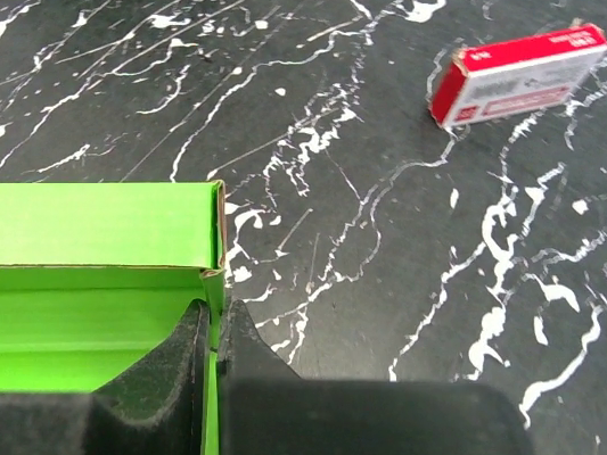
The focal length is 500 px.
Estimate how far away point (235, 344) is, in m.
0.103
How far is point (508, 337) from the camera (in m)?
0.208
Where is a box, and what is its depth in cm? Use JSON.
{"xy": [511, 76], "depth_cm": 22.2}
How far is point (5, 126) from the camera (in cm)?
25.1
